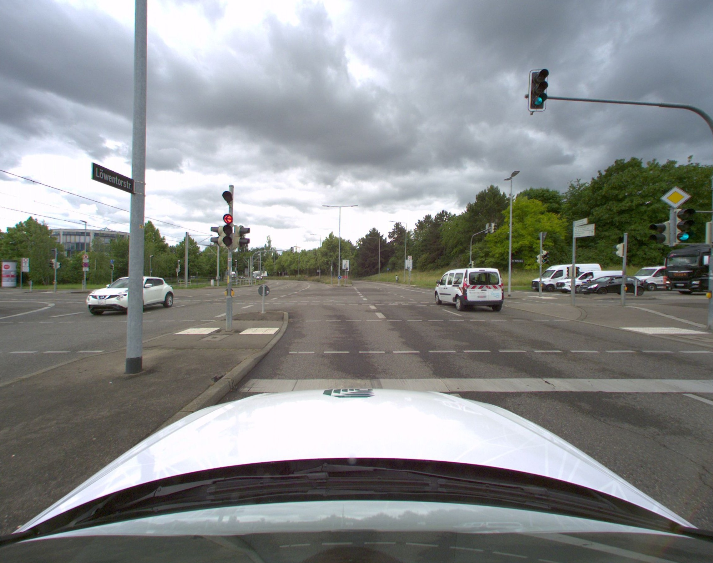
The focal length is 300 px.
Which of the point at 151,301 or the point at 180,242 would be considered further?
the point at 180,242

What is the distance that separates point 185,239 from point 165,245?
7.17 metres

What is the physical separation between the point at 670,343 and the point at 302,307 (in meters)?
11.9

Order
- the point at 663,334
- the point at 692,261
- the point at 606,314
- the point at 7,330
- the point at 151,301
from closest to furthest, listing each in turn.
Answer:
the point at 663,334 → the point at 7,330 → the point at 606,314 → the point at 151,301 → the point at 692,261

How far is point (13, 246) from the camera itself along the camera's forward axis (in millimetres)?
50216

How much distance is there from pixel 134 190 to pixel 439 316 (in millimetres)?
9810

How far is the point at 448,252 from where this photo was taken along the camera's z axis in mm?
67640

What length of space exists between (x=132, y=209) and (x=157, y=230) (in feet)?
231

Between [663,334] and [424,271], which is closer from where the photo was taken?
[663,334]

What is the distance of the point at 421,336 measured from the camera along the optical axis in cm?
761

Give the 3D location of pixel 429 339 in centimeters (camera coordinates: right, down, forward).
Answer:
(167, 133, 713)

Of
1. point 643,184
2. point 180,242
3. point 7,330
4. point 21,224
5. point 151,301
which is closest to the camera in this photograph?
point 7,330

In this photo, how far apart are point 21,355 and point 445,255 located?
70358 mm

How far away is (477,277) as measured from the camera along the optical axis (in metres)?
13.9

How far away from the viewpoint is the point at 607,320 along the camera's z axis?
10140 millimetres

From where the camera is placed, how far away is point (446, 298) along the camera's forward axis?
14701mm

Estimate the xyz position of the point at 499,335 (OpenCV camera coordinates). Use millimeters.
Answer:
(3542, 1321, 7753)

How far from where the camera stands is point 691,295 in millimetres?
21362

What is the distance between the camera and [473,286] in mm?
11963

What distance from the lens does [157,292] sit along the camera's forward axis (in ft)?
45.3

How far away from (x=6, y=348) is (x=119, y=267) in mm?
61315

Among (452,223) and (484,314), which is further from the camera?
(452,223)

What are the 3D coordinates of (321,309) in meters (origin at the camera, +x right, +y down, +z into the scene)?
(-1.58, 1.22, 13.32)
